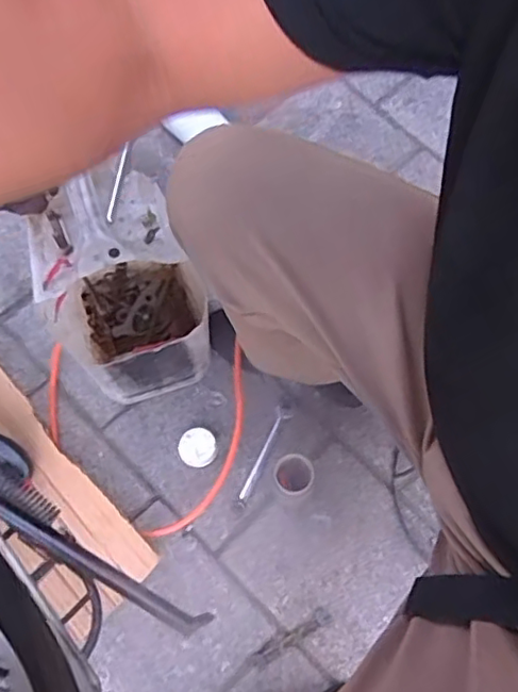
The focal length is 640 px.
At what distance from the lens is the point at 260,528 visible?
916 mm

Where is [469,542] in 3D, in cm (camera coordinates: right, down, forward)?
(15.8, 14.7, 47.2)

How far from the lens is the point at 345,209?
1.667 ft

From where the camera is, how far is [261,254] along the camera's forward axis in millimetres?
519

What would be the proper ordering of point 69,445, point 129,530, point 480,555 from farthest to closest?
point 69,445 > point 129,530 > point 480,555

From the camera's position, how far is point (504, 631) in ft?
1.440

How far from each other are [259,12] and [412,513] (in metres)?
0.782

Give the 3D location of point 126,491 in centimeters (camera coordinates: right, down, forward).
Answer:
(-19.2, 21.1, 94.3)

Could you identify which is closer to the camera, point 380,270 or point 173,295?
point 380,270

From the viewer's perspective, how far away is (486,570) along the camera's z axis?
1.499ft

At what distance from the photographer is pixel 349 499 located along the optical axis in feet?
3.054

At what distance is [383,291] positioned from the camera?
20.92 inches

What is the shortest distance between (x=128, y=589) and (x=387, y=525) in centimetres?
62.9

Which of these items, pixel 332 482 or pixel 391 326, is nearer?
pixel 391 326

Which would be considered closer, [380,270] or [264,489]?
[380,270]

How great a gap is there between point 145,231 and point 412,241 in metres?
0.377

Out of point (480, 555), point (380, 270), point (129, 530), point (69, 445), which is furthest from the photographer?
point (69, 445)

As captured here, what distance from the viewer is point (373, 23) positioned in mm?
269

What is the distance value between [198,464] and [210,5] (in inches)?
29.51

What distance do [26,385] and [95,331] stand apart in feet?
0.447

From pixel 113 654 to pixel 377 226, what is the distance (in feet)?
2.215

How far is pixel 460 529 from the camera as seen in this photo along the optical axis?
48.0 centimetres

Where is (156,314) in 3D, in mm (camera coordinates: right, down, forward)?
(-159, -49, 1013)
